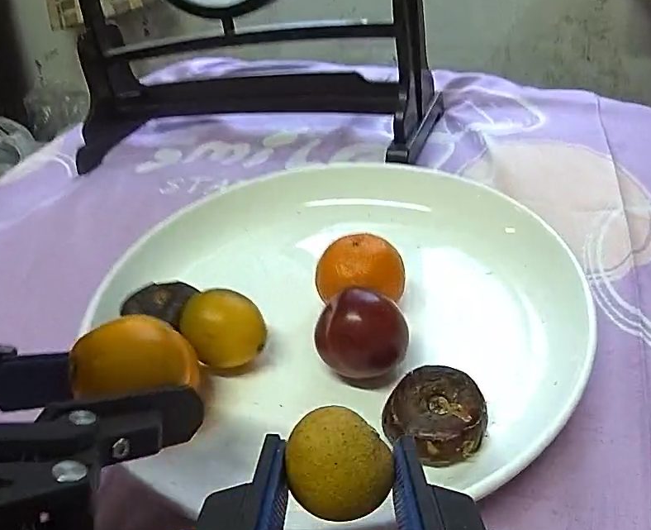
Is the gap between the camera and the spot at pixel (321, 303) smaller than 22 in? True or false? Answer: true
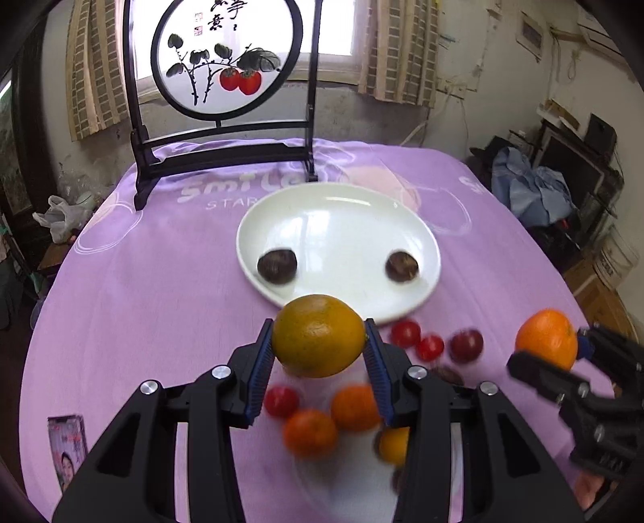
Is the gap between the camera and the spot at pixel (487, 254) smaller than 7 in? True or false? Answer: false
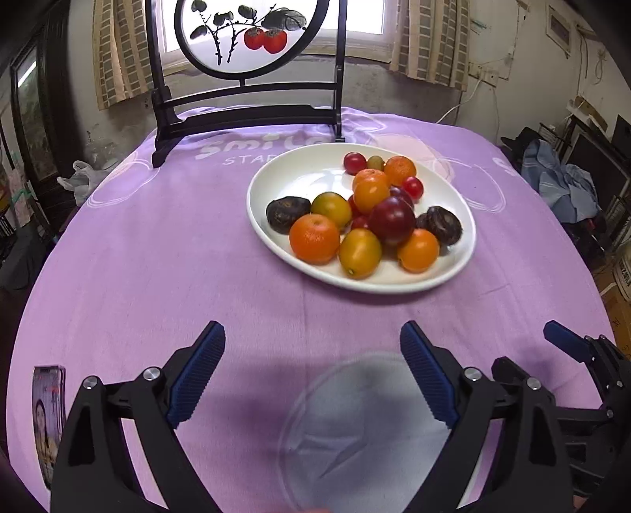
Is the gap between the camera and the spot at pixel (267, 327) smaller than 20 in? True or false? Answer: true
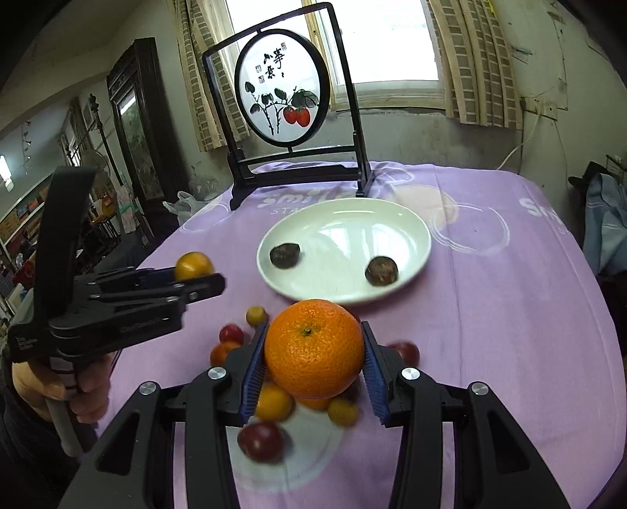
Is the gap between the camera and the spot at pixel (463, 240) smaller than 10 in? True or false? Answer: false
